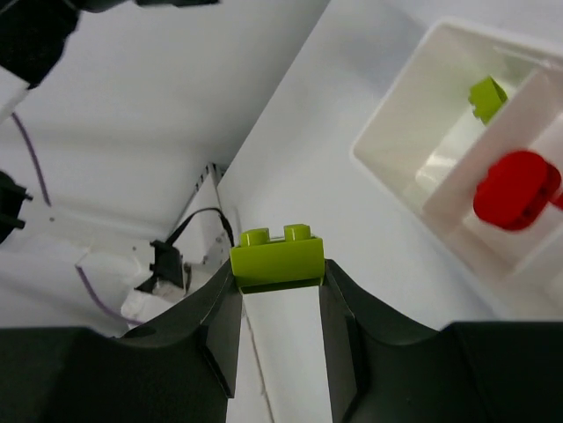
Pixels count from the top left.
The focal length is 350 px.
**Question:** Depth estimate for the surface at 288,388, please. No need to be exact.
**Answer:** 46 cm from the camera.

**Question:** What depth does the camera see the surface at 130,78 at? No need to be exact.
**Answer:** 68 cm or so.

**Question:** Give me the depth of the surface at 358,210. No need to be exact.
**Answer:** That's 44 cm.

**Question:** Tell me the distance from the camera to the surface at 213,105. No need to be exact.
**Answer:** Maybe 77 cm.

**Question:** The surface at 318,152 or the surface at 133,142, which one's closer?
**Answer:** Should be the surface at 318,152.

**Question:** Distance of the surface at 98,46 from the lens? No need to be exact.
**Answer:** About 63 cm.

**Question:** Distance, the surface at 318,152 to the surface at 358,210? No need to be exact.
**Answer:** Straight line: 14 cm.

